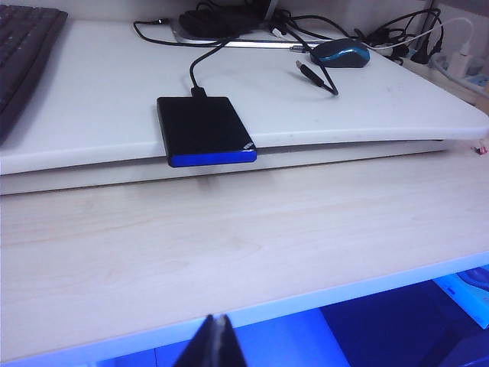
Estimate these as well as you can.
Prompt: Tell me the gap between the fingertips and the white riser at <99, 99>. Report lengths in cm. Use a full sentence.
Response: From the fingertips, the distance to the white riser at <99, 99> comes to 33.9 centimeters.

